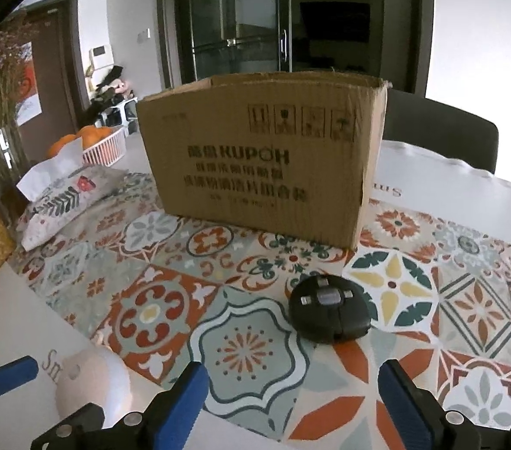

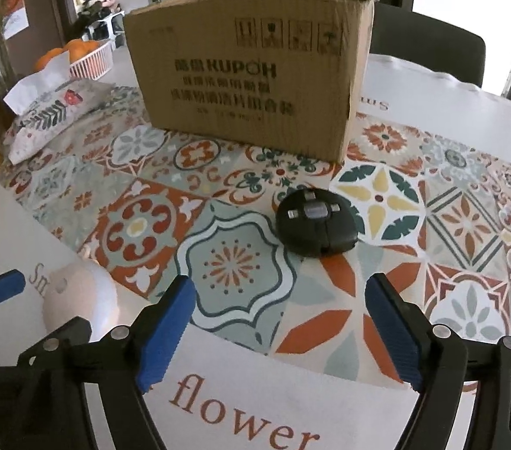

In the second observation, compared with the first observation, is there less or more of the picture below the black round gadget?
more
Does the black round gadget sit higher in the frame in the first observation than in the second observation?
no
